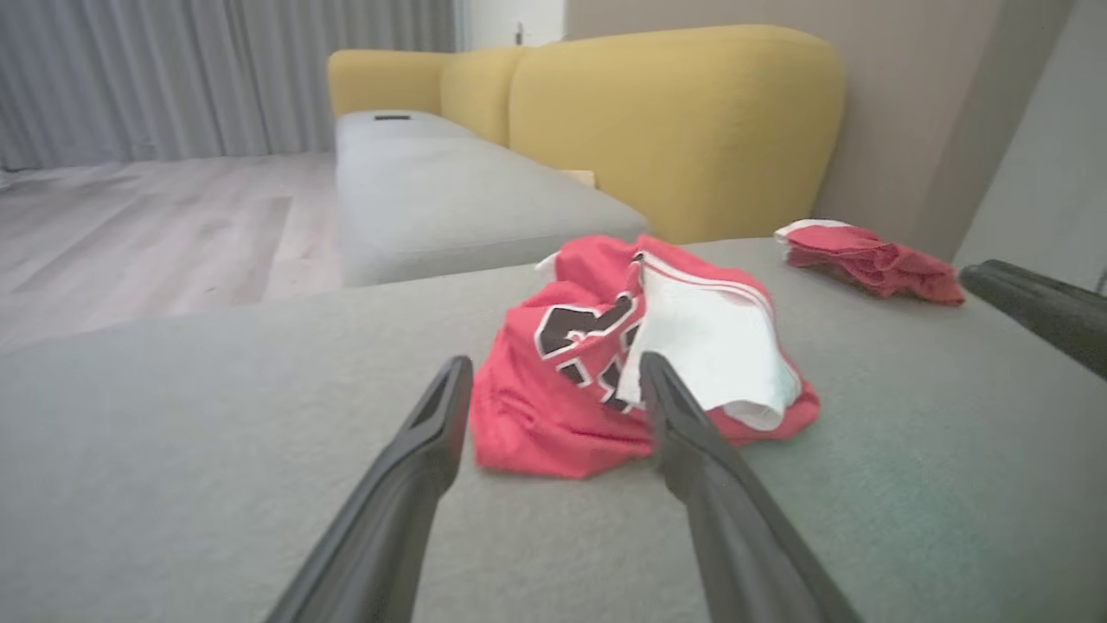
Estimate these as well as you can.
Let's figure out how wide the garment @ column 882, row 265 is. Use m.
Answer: 0.050m
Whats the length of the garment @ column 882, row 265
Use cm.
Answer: 21.0cm
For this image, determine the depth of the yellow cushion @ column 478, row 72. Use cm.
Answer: 181.8cm
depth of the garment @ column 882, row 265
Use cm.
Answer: 41.8cm
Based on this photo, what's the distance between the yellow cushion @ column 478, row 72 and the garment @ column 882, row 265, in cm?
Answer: 187.3cm
